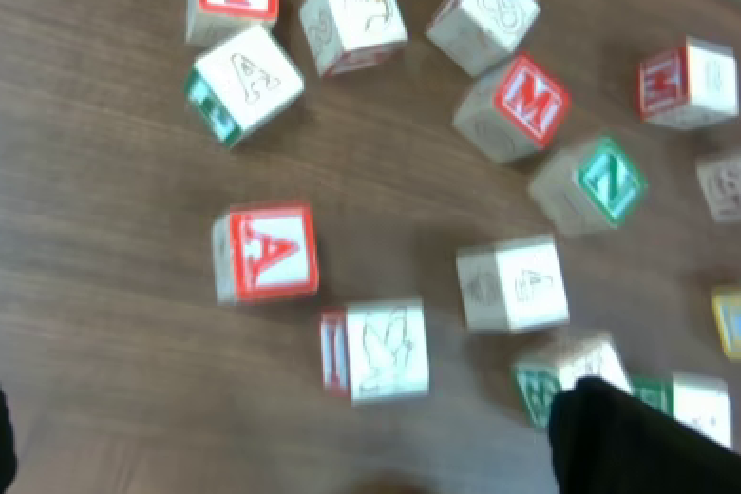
If a robot asked for the item further left, in the camera's view, chose wrongly, which did it take, the green-lettered cube near 246,80 or the dog-picture cube near 373,333?
Options: the green-lettered cube | the dog-picture cube

the dog-picture cube

To make the green-lettered cube near 246,80 bump the dog-picture cube near 373,333 by a sideways shove, should the shove go rightward or leftward, as the camera sees it?
Options: leftward | rightward

rightward

